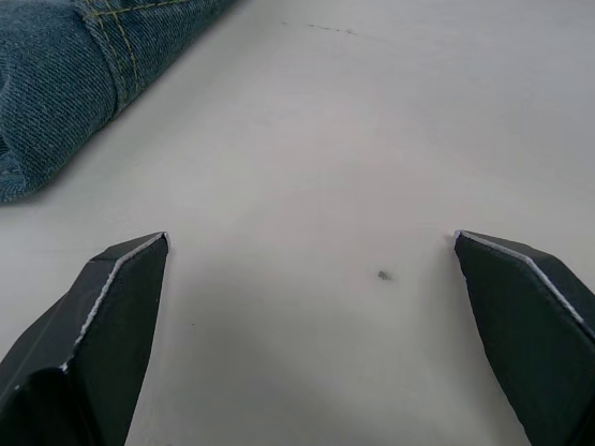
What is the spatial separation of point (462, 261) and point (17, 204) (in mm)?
125

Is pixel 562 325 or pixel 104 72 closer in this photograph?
pixel 562 325

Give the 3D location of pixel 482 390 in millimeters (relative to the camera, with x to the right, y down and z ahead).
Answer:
(39, 35, 91)

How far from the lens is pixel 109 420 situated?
0.213 feet

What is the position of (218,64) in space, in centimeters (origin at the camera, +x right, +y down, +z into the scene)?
(-2.9, -5.7, 14.9)

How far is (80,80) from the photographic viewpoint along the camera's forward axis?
0.395ft

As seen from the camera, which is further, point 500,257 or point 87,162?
point 87,162

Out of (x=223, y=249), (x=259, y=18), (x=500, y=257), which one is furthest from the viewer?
(x=259, y=18)

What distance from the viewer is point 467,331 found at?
0.317 feet

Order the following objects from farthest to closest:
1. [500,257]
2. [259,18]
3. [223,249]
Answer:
[259,18], [223,249], [500,257]

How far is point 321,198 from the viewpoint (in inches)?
4.54

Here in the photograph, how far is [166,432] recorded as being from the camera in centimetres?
8.5

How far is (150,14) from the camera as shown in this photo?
134 mm

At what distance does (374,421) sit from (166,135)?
3.95 inches

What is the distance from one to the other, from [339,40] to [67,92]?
0.304ft

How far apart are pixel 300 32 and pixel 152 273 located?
111 millimetres

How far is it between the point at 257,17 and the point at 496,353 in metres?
0.143

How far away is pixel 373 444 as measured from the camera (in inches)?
3.47

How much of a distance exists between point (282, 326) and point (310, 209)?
0.106ft

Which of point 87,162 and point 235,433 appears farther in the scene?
point 87,162

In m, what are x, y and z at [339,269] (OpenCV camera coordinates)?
(0.010, 0.011, 0.106)

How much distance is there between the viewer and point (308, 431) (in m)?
0.089

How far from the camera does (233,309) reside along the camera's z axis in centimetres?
10.1
